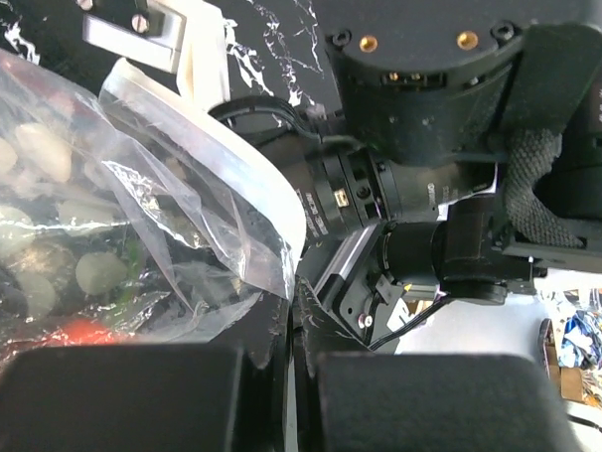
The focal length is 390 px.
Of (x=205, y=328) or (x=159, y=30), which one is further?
(x=159, y=30)

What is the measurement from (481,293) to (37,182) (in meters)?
0.312

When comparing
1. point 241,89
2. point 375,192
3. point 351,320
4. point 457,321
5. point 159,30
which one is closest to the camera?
point 375,192

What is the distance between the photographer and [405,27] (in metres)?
0.090

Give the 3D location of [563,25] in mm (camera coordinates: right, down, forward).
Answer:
(54, -41, 80)

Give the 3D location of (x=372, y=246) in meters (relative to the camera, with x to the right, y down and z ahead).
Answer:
(0.070, 0.021, 0.386)

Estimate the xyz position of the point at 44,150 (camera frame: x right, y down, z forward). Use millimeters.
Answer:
(-142, -42, 211)

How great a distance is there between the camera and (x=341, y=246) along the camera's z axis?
392 millimetres

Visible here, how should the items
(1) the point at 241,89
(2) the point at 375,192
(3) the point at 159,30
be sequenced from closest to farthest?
(2) the point at 375,192 → (3) the point at 159,30 → (1) the point at 241,89

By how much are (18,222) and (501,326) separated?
0.624 meters

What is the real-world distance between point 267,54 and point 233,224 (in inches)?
8.55

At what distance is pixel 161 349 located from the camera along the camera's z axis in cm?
3.6

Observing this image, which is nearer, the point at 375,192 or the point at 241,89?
the point at 375,192

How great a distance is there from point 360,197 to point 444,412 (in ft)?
0.453

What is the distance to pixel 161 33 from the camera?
0.268 m

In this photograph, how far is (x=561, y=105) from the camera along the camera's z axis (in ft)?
0.353

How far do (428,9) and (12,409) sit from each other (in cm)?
10.1

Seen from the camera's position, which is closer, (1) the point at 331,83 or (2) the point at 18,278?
(2) the point at 18,278

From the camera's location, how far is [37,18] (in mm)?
221

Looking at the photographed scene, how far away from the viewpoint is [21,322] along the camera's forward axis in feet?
0.658

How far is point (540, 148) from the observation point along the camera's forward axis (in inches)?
4.95

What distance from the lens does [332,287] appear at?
0.360 m
